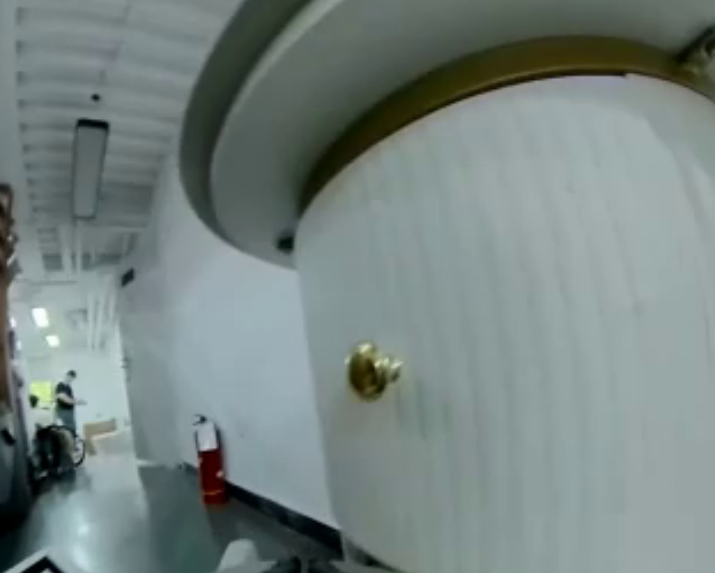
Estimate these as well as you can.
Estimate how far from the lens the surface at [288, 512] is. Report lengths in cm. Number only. 110
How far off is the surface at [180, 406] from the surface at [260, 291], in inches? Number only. 57
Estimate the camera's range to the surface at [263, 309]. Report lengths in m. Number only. 1.31
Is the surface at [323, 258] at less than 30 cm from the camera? Yes
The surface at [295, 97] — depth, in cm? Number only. 17
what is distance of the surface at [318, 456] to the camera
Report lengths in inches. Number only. 39
